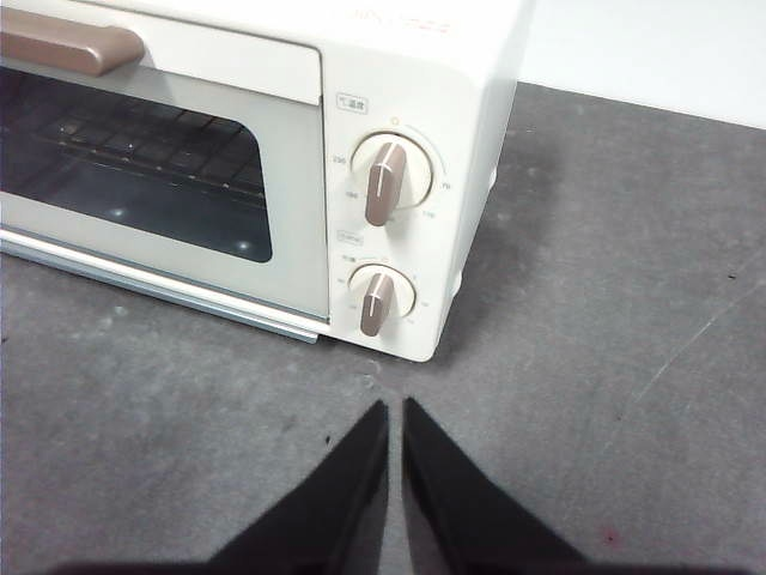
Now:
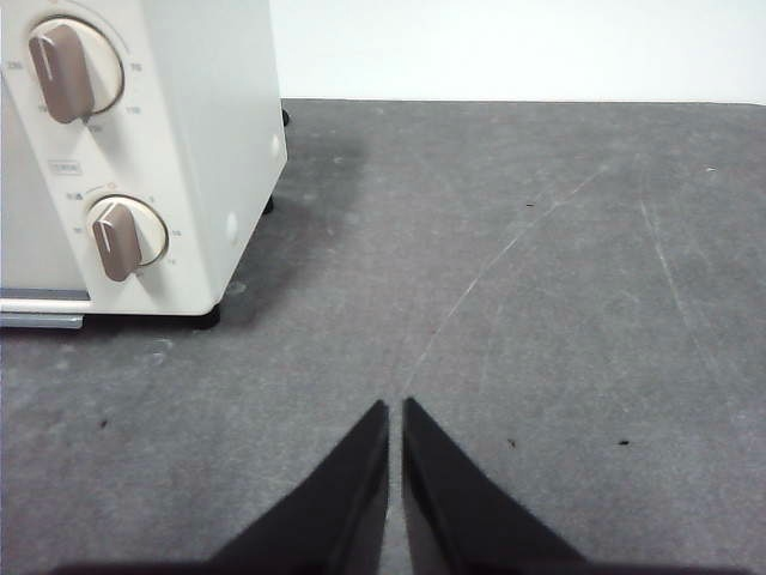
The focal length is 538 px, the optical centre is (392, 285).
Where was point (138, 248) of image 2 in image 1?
[388, 308]
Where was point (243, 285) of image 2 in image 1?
hidden
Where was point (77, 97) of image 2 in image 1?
[391, 207]
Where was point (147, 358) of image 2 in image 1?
[360, 379]
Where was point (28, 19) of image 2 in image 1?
[365, 131]
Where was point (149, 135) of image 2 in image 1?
[433, 234]
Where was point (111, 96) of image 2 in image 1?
[415, 200]
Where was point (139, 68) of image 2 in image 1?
[448, 187]
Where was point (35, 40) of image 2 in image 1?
[378, 167]
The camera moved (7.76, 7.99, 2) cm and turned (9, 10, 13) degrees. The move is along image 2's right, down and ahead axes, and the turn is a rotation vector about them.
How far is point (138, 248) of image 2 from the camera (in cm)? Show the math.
Match in image 1: (388, 308)
Lens distortion: small
Corrected for the turn = (388, 308) rotated by (-9, -10, -13) degrees = (308, 406)
Shift in x = 308 - 138 = 170 px
Pixels from centre = 308 - 392 = -84 px
Depth = (focal length * move right - pixels from centre * move ahead) / shift = (538 * 7.76 - (-84) * 2) / 170 = (4174.88 - (-168)) / 170 = 4342.88 / 170 = 25.5 cm
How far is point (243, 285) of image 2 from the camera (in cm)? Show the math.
Match in image 1: hidden, so can't triangulate
Depth: about 35.7 cm
